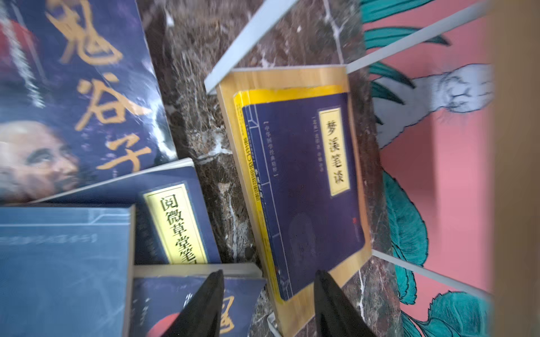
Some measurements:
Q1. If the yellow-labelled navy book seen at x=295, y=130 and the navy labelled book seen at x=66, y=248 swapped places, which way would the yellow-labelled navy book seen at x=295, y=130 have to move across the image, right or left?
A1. left

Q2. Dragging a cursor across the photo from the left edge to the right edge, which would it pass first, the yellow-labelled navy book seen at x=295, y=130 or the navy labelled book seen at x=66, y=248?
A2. the navy labelled book

